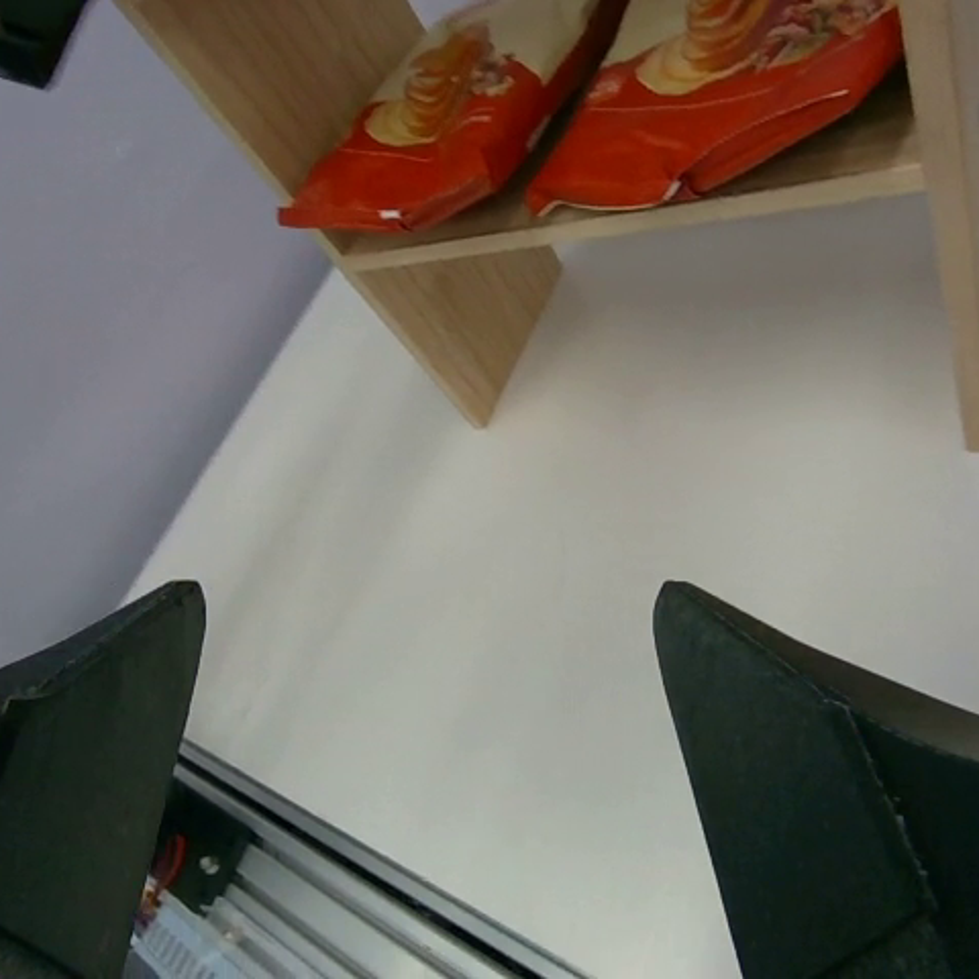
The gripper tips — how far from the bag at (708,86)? 36.9 centimeters
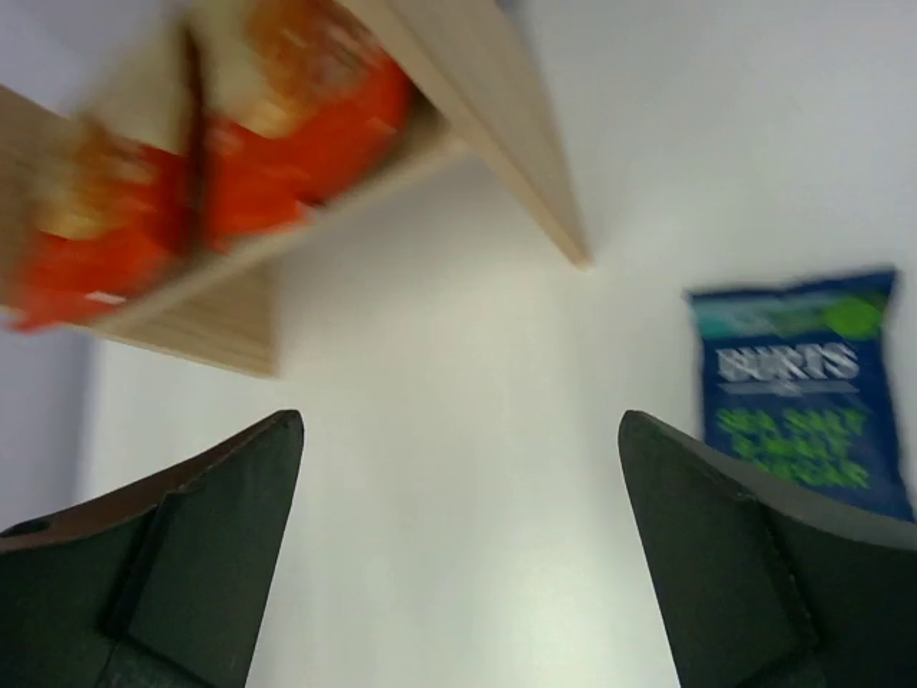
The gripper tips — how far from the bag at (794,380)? 32.3 centimeters
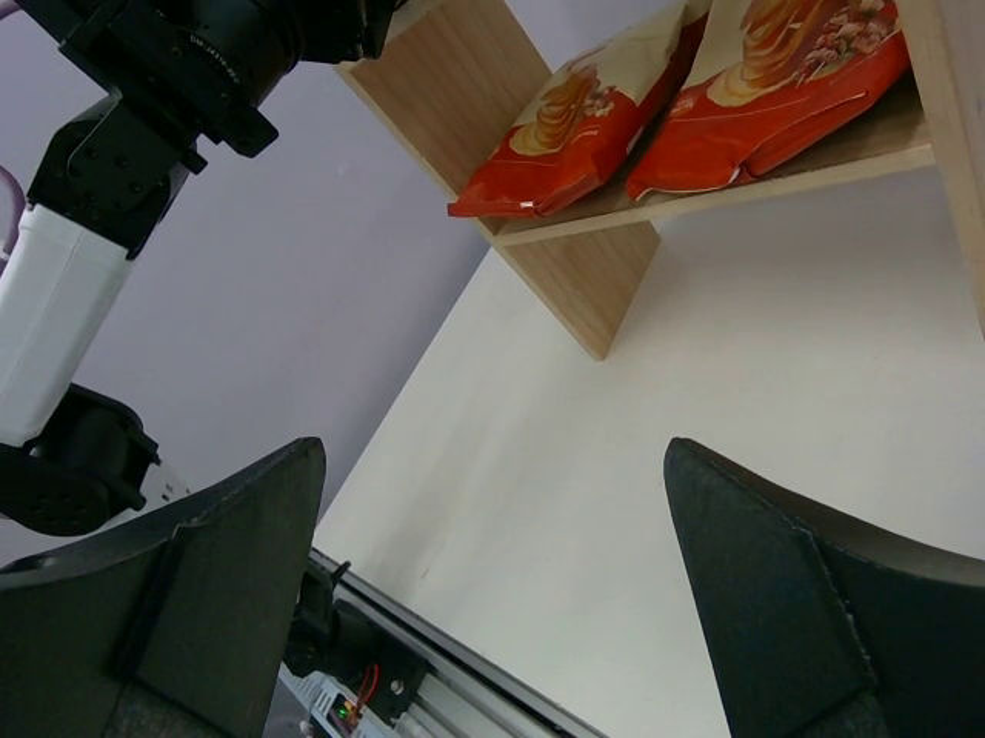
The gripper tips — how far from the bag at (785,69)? 38.9 centimeters
